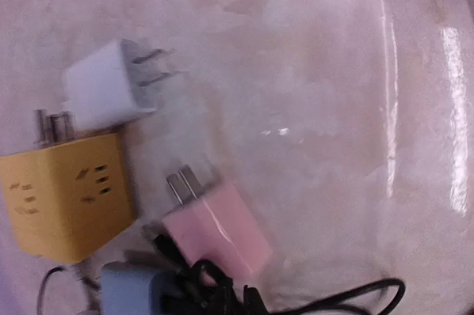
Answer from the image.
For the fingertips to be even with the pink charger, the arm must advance 4.1 centimeters.
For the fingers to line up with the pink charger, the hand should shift 1.0 centimeters left.
